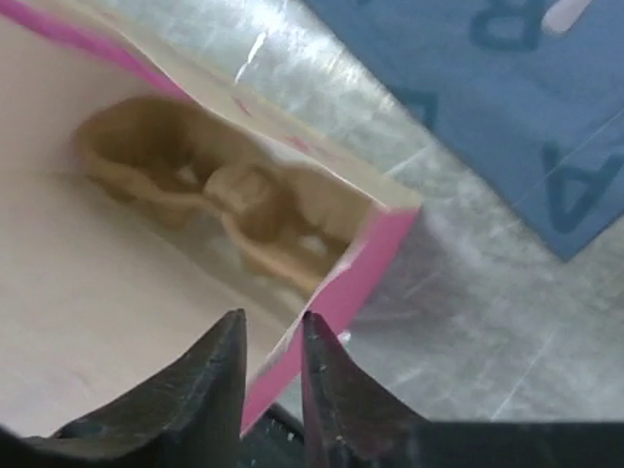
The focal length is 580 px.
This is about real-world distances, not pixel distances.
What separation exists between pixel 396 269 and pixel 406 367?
7.0 centimetres

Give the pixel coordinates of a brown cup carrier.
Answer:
[208, 193]

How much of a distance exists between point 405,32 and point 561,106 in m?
0.11

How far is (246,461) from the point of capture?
0.43 metres

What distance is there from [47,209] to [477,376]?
29.4 cm

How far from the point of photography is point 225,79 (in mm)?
425

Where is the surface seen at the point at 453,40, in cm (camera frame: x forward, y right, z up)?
(38.9, 9.4, 12.8)

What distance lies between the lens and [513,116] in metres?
0.38

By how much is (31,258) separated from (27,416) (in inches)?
3.58

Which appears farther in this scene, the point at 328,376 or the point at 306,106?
the point at 306,106

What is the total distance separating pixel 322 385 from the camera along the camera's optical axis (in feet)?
0.31

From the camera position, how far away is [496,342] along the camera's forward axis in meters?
0.39

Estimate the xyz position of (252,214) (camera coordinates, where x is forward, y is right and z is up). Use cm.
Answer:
(34.9, -3.7, 1.2)

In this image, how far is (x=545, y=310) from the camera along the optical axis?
15.24 inches

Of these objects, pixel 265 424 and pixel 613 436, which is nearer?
pixel 613 436

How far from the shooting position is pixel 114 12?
0.44 meters

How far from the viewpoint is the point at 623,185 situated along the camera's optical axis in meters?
0.37

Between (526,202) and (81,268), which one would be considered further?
(526,202)
